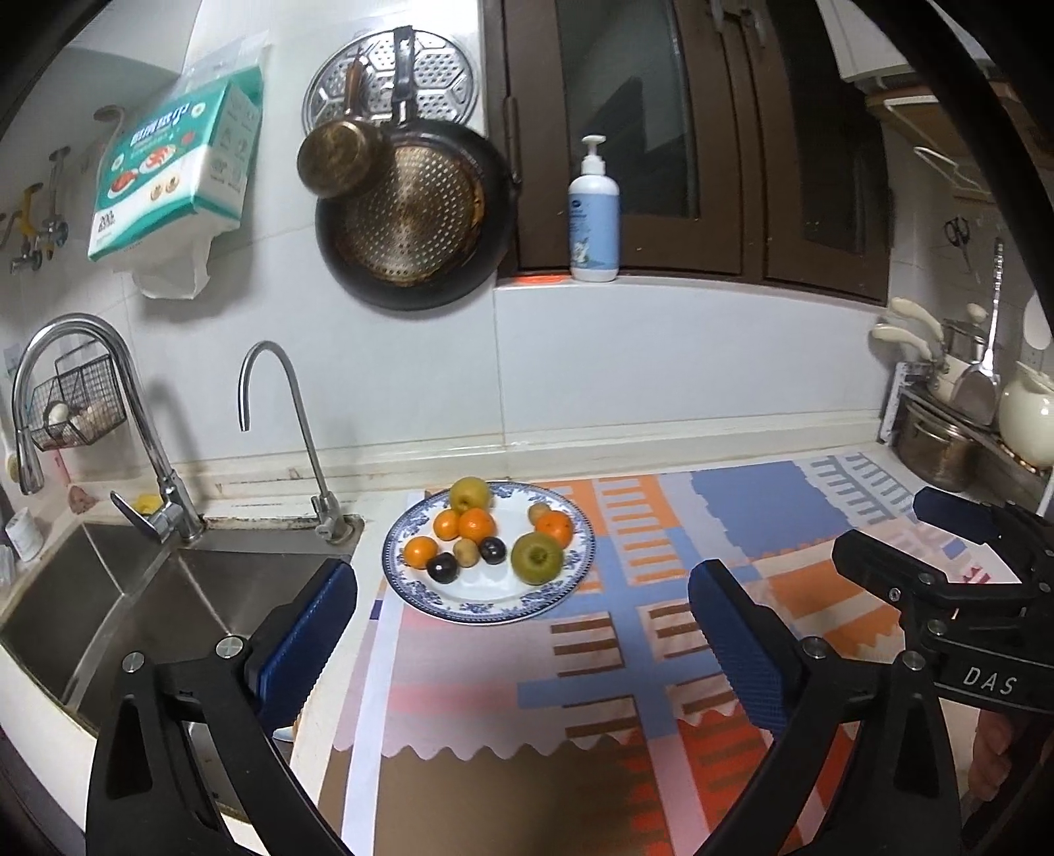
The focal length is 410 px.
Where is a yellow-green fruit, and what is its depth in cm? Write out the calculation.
Pixel: (470, 494)
Endpoints: (450, 493), (491, 493)
Span in pixels = 491 - 450 = 41 px
Physical span ≈ 4.5 cm
Distance from the camera = focal length × physical span / span in pixels = 410 × 4.5 / 41 = 45.0 cm
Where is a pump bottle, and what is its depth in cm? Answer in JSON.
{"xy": [595, 211], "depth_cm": 40.2}
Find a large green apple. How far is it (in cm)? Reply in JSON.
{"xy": [537, 558], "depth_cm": 34.6}
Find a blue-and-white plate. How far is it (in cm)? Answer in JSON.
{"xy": [422, 596], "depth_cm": 34.0}
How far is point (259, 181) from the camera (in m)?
0.33
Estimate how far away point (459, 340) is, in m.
0.46
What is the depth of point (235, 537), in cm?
45.1
